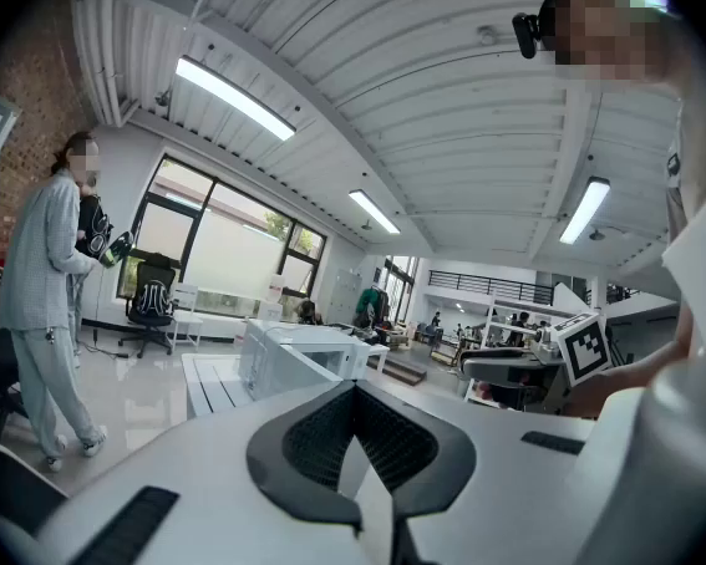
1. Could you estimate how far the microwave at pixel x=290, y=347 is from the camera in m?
0.53 m
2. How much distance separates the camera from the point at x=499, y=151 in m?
1.31 m
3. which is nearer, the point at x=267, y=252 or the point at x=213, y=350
The point at x=213, y=350
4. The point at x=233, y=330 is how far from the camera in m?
2.78 m
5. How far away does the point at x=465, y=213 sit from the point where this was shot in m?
2.38 m
